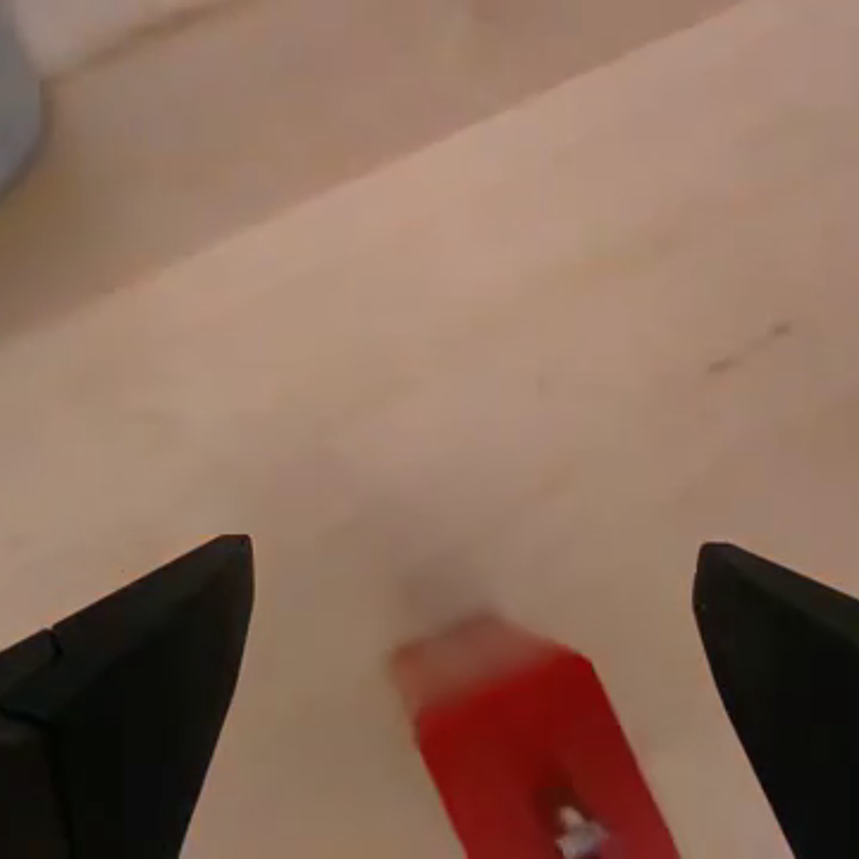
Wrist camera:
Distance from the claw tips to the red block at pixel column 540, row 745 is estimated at 2.6 cm.
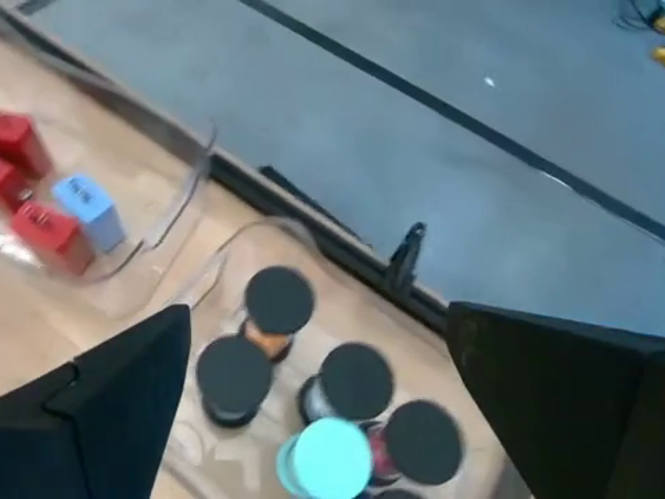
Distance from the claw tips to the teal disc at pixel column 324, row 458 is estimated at 17.5 cm.
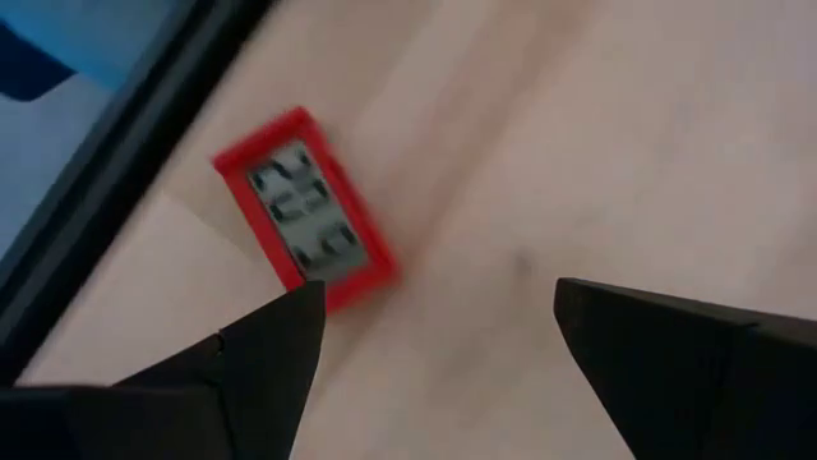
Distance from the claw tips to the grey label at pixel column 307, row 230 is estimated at 5.1 cm.
